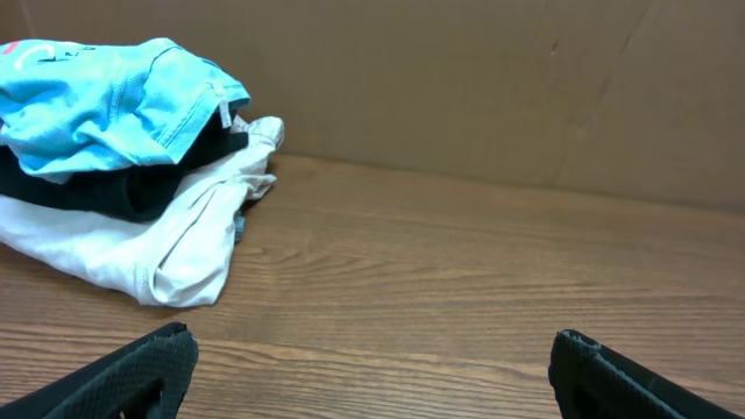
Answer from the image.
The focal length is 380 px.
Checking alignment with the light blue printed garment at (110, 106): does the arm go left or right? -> Left!
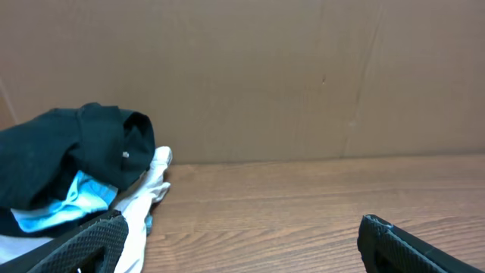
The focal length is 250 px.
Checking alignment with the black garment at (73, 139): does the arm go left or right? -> Left!
